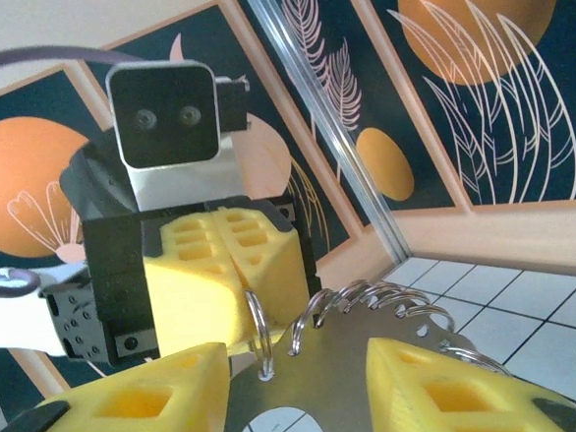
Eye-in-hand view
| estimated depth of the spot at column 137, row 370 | 75 mm |
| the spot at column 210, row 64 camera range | 836 mm |
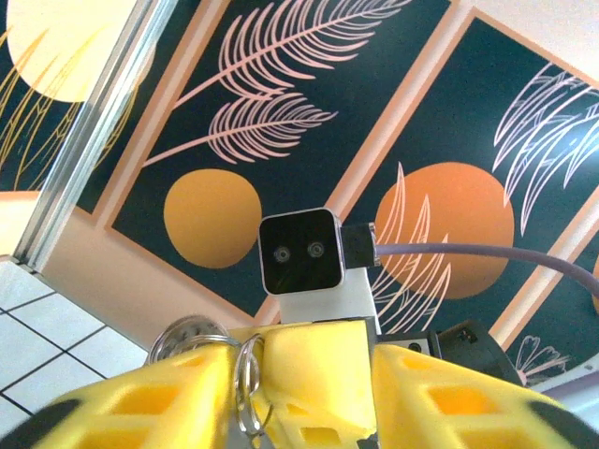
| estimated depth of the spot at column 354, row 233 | 196 mm |
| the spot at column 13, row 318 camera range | 506 mm |
